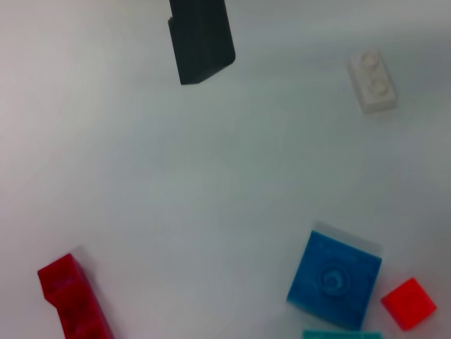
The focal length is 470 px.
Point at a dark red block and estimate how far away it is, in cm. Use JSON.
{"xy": [66, 290], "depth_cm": 20.1}
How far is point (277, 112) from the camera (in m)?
0.25
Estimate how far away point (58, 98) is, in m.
0.25
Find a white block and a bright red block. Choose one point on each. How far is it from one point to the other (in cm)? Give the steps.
White block: pixel (370, 77), depth: about 24.7 cm
Bright red block: pixel (408, 304), depth: about 19.7 cm
Gap across the image: about 10.2 cm
Depth gap = 24.7 - 19.7 = 5.0 cm
Total distance = sqrt(gap across the image^2 + depth gap^2) = sqrt(10.2^2 + 5.0^2) = 11.4 cm
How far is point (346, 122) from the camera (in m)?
0.24
